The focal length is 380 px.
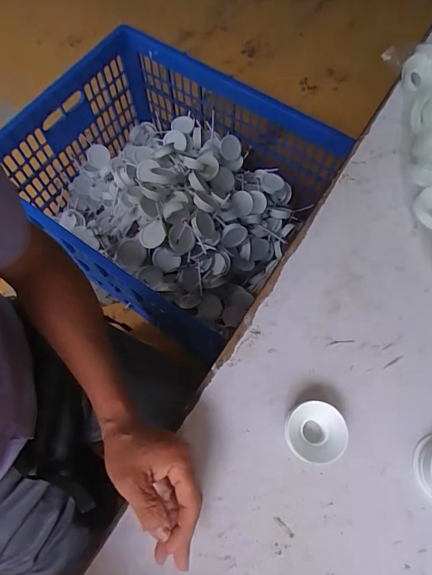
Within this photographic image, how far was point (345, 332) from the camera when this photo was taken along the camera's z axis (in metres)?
0.428

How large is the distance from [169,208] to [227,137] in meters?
0.394

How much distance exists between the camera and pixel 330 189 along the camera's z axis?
1.664ft

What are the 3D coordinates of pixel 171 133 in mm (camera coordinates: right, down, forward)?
(-143, -498, 1228)

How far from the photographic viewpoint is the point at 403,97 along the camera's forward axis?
0.532 metres

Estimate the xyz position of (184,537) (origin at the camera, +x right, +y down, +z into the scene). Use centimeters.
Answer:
(-2.6, 20.3, 29.8)

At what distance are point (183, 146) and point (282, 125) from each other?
363 mm

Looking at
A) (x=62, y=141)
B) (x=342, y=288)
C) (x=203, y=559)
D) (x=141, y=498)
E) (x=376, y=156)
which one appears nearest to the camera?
(x=141, y=498)

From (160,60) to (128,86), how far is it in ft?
0.600

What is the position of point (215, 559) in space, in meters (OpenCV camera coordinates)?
(0.000, 0.257, 0.346)

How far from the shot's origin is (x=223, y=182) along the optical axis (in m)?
1.076

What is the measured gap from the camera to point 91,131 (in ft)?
4.143

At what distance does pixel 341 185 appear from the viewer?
0.508 metres

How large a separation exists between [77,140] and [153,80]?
319 mm

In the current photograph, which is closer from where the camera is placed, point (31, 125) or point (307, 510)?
point (307, 510)

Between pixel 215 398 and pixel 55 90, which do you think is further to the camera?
pixel 55 90

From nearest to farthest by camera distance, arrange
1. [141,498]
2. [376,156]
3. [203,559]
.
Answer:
[141,498] → [203,559] → [376,156]

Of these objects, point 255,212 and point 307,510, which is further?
point 255,212

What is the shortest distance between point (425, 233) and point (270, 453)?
0.326 m

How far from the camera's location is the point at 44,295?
1.257 feet

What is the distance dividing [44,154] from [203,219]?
1.862ft

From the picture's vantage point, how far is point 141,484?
0.302 meters

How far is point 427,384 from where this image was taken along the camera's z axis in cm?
40.9
